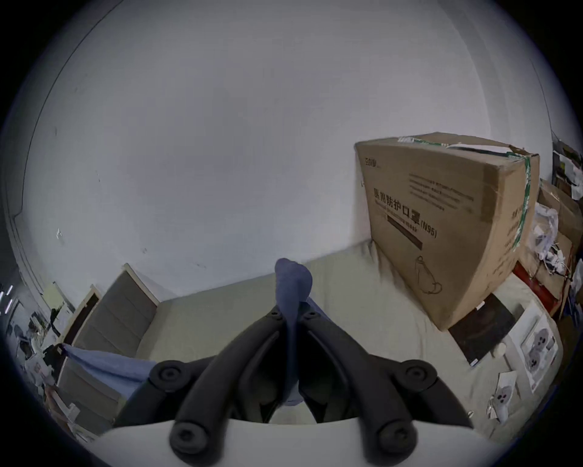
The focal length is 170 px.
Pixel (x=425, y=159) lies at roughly 0.31 m from the camera.
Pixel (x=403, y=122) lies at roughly 0.59 m from the camera.
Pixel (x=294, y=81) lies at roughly 0.50 m from the camera.
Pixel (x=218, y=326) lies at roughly 0.66 m from the camera.
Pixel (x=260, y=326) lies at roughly 0.08 m from the camera.
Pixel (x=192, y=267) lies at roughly 0.86 m from the camera.
